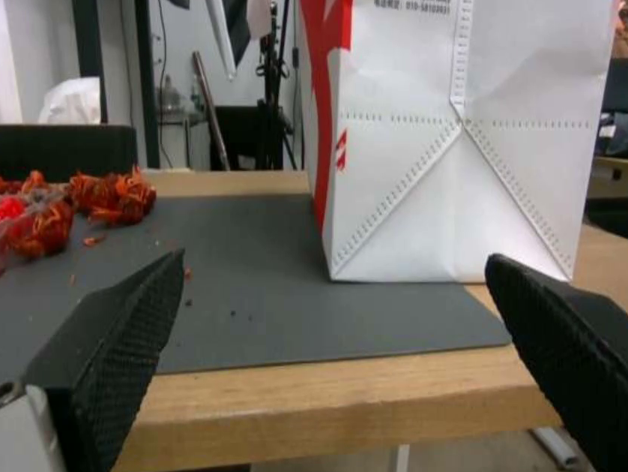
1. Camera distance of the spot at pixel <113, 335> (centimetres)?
8.0 centimetres
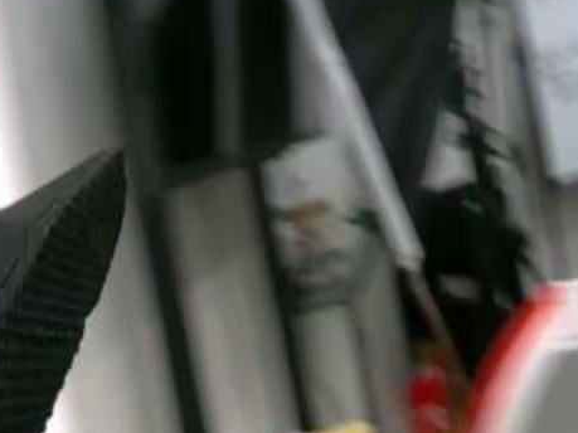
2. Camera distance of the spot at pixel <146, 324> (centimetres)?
91.6 centimetres
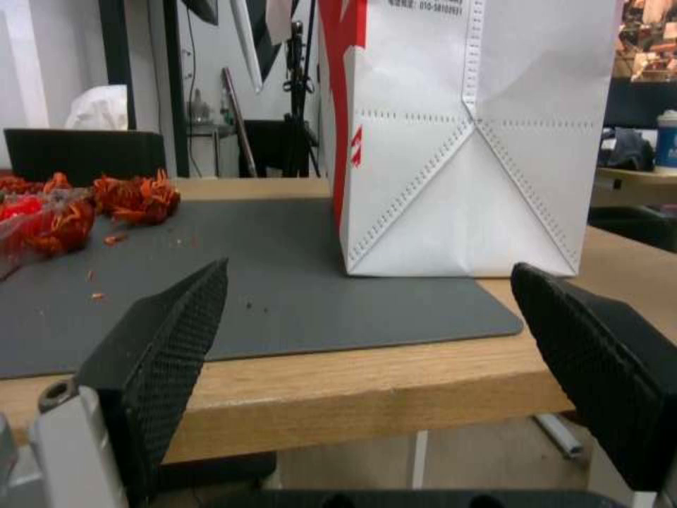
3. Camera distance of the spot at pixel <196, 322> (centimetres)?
9.7 centimetres
